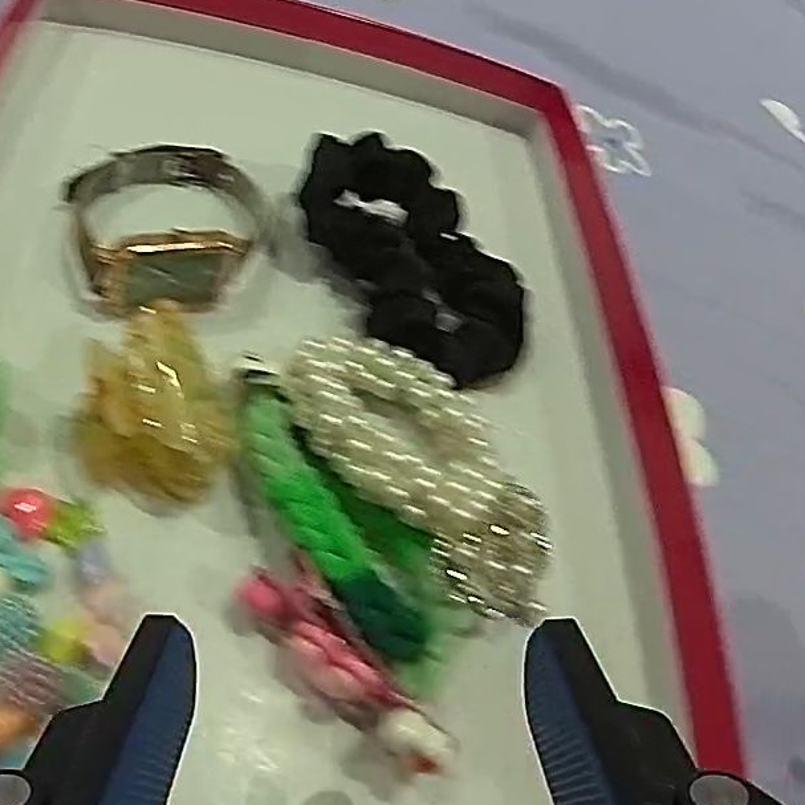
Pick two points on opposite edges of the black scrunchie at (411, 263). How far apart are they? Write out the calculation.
Real size: about 9.2 cm
Edges: (315, 139), (500, 381)
Apparent size = sqrt((500 - 315)^2 + (381 - 139)^2) = 305 px
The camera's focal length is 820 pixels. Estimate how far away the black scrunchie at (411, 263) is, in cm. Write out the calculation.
Depth = focal length * real size / apparent size = 820 * 9.2 / 305 = 24.7 cm
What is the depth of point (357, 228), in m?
0.235
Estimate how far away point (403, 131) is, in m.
0.299
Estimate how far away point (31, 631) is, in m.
0.153
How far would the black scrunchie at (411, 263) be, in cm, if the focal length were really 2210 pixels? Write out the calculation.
Depth = focal length * real size / apparent size = 2210 * 9.2 / 305 = 66.7 cm
